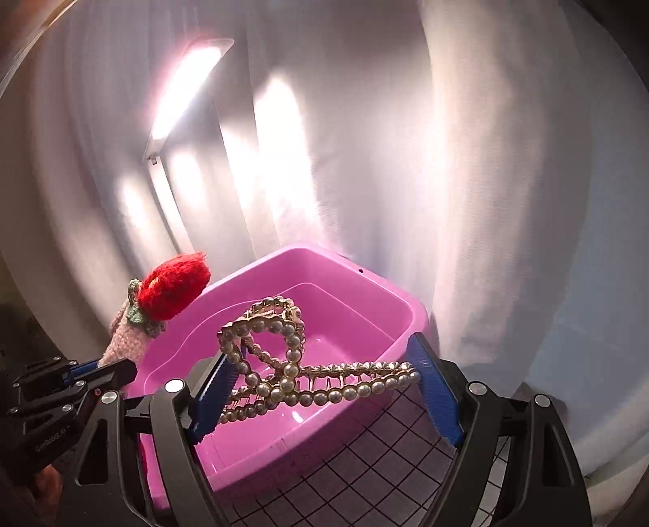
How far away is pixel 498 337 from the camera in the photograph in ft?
0.469

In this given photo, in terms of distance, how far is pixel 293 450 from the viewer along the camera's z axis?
149mm

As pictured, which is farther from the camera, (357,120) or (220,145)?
(220,145)

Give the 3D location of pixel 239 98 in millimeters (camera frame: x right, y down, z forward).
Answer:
(-130, -269, 293)

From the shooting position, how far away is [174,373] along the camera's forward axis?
1.045 feet

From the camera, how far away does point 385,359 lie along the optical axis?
0.646 ft

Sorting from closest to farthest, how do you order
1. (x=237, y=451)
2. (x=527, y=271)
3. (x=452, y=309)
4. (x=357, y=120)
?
1. (x=527, y=271)
2. (x=452, y=309)
3. (x=357, y=120)
4. (x=237, y=451)

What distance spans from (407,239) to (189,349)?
0.348 m

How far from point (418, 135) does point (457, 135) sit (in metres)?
0.122

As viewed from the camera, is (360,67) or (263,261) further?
(263,261)

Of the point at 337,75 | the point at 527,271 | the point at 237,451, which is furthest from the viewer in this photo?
the point at 237,451

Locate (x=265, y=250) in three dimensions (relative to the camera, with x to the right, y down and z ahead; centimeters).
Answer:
(-11.9, -5.2, 49.0)

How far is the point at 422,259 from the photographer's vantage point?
0.950 feet

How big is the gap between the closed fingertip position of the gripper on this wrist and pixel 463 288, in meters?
0.100

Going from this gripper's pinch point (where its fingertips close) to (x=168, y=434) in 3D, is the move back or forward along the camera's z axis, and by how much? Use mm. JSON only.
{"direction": "back", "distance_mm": 82}

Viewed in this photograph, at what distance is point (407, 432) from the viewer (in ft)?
0.958

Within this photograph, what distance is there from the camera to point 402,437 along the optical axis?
288 millimetres

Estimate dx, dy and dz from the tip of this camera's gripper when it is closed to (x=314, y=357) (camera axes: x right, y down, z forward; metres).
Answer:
(-0.020, 0.107, 0.298)

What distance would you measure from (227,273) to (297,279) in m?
0.232

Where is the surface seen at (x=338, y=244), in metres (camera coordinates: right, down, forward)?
(0.017, -0.042, 0.328)

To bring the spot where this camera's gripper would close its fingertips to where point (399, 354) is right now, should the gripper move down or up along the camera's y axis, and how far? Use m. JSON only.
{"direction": "down", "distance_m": 0.030}

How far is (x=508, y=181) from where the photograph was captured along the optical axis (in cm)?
9.2

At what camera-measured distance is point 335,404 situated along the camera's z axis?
0.172 meters

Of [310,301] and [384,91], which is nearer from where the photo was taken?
[384,91]

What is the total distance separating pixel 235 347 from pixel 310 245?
0.293m

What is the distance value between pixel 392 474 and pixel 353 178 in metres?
0.381

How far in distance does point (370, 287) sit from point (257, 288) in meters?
0.177
